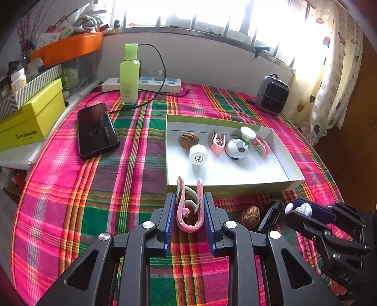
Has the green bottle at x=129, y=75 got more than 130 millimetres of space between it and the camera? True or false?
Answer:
True.
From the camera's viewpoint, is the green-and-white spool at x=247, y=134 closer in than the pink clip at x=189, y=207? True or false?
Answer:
False.
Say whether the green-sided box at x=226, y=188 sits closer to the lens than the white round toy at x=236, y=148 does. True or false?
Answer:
True.
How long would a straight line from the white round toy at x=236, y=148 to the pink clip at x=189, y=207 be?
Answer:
About 0.151 metres.
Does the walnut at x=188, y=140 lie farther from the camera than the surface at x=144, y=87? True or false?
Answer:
False.
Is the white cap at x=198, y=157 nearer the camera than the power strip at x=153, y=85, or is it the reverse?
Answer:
The white cap.
